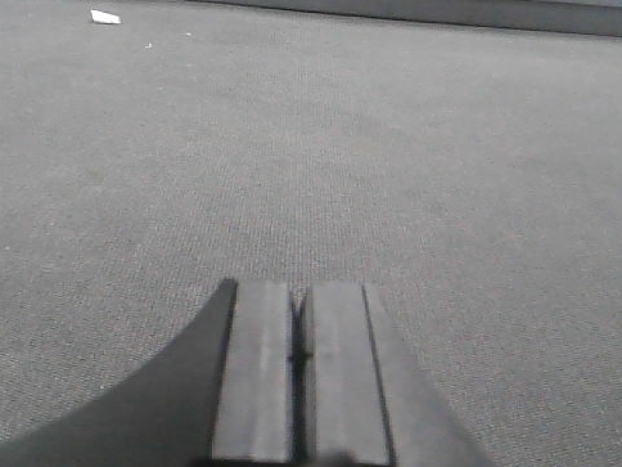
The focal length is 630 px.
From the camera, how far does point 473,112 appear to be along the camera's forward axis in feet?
1.995

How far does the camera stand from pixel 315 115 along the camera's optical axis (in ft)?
1.867

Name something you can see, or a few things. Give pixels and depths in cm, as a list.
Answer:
- small white scrap (106,18): 79.3 cm

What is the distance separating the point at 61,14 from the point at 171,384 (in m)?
0.808

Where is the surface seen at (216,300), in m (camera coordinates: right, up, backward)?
(-0.016, -0.011, -0.109)

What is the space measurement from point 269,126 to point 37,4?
0.479m

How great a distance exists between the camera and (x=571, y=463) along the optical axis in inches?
10.19

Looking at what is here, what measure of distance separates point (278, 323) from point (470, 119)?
0.530 metres

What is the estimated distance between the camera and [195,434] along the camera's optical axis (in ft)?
0.237

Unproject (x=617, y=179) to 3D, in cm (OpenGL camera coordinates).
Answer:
(24.0, 4.3, -51.1)

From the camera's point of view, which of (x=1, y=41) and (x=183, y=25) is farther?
(x=183, y=25)

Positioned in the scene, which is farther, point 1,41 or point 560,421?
point 1,41

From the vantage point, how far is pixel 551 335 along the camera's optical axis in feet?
1.083

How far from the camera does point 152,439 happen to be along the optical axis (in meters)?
0.070

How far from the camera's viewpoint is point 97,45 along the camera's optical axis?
0.680 metres

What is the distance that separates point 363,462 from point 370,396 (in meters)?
0.013

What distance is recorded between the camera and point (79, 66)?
613 millimetres

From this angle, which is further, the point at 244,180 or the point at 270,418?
the point at 244,180
